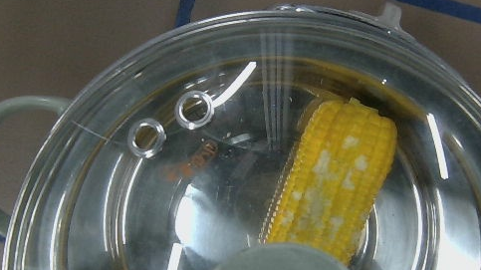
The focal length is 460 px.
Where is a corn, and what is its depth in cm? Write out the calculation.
Pixel: (344, 154)
Edge pixels: (292, 163), (374, 197)
Span in the image = sqrt((374 - 292)**2 + (197 - 163)**2) = 89 px
True span ~ 4.6 cm
Depth = focal length * true span / span in the image = 460 * 4.6 / 89 = 23.8 cm
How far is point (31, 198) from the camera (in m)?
0.20
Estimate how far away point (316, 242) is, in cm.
24.2
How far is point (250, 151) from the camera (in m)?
0.30
